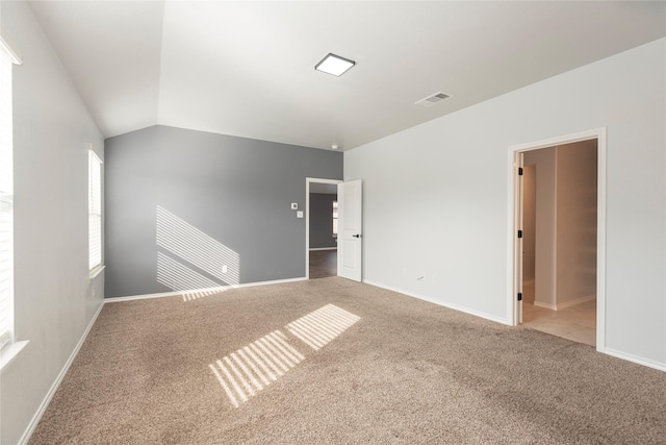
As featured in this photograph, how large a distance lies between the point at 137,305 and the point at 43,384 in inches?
99.2

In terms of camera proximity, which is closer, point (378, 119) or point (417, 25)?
point (417, 25)

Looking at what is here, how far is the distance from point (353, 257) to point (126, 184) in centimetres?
411

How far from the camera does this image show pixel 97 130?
3.93m

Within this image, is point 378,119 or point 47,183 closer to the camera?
point 47,183

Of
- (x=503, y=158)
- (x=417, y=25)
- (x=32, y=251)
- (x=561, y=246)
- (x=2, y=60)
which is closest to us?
(x=2, y=60)

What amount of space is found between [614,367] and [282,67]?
3971 mm

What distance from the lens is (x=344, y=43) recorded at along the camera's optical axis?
99.0 inches

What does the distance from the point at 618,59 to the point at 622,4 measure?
0.82 metres

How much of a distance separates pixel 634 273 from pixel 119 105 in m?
5.59

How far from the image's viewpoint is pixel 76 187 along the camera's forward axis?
2.83m

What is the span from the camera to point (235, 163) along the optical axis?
542cm

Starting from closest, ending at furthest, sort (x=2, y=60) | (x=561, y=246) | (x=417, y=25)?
(x=2, y=60) < (x=417, y=25) < (x=561, y=246)

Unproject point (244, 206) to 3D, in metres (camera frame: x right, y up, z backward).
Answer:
(-1.64, 0.29, -5.48)

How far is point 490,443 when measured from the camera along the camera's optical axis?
5.39 feet

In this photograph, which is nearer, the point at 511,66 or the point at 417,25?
the point at 417,25

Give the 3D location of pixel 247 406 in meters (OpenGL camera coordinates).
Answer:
(-0.57, -1.22, -1.97)

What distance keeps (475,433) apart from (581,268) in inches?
165

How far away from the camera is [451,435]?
5.60 feet

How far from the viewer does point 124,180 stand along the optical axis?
456cm

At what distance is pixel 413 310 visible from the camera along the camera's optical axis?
409cm

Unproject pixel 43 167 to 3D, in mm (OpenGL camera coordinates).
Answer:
(-1966, 374, -2016)

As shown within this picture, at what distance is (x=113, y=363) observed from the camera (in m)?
2.58
